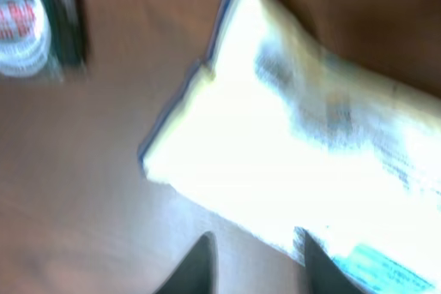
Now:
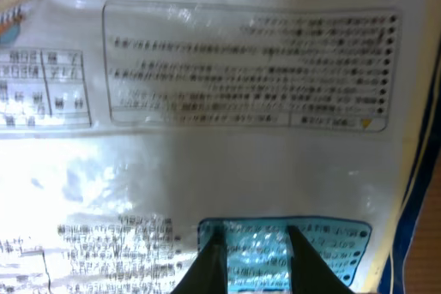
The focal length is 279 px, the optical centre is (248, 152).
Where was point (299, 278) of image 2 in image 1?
on the gripper
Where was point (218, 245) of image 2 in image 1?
on the gripper
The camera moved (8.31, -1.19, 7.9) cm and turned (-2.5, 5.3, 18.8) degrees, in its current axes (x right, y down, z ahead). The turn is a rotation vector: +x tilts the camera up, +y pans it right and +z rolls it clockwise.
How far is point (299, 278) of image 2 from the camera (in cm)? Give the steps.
In image 1: it moves with the camera, so can't triangulate
Depth: about 7.1 cm
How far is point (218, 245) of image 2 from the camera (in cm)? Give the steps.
In image 1: it moves with the camera, so can't triangulate
Depth: about 8.2 cm
